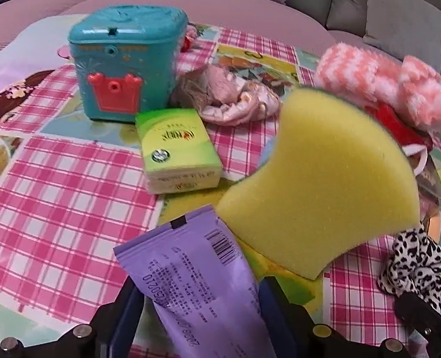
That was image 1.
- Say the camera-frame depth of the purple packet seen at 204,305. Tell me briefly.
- Depth: 10.3 cm.
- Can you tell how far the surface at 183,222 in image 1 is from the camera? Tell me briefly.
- Looks like 12.1 cm.
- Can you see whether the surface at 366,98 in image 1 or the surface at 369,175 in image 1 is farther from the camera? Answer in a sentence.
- The surface at 366,98 in image 1 is more distant.
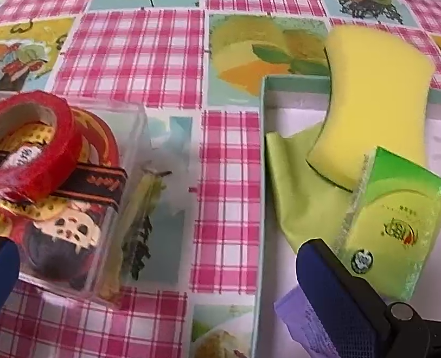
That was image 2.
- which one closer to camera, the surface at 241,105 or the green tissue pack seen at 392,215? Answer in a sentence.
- The green tissue pack seen at 392,215 sits closer.
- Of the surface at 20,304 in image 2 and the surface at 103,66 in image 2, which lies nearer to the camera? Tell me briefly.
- The surface at 20,304 in image 2, I think.
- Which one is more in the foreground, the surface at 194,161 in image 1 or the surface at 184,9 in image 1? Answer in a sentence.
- It's the surface at 194,161 in image 1.
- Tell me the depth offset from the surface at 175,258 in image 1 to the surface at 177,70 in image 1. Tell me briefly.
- About 16.0 cm.
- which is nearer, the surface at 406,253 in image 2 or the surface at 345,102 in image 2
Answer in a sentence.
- The surface at 406,253 in image 2 is closest.
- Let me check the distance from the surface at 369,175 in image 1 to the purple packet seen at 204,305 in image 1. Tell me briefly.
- Best guess: 8.9 cm.
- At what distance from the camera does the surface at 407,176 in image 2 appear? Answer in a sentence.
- It's roughly 14.2 cm from the lens.
